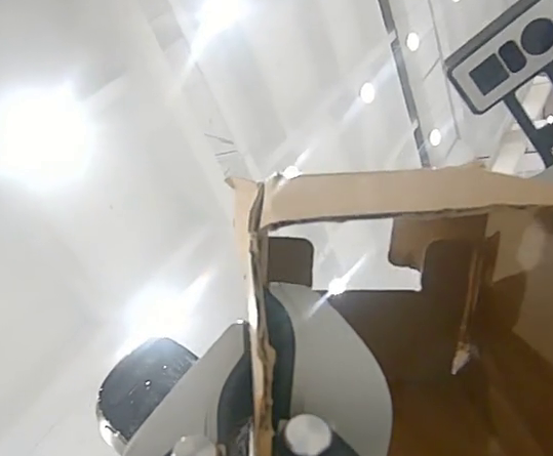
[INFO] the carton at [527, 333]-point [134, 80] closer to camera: carton at [527, 333]
